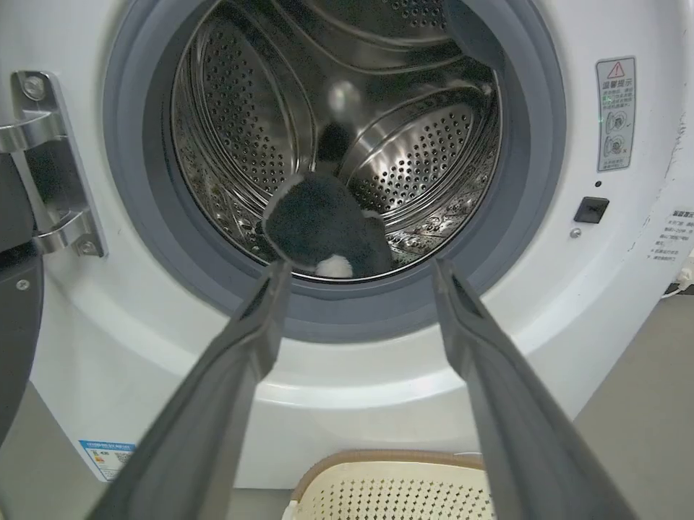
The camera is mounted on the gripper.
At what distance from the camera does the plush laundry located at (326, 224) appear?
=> 501 millimeters
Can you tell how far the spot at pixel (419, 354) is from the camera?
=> 368 millimeters
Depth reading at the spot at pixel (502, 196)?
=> 292 millimeters
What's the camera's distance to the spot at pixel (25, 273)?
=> 246 millimeters
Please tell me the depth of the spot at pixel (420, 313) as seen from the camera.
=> 334 millimeters
